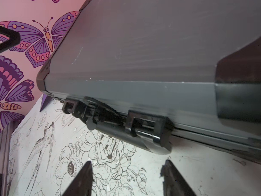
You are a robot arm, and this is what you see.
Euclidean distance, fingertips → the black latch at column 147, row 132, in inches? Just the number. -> 1.1
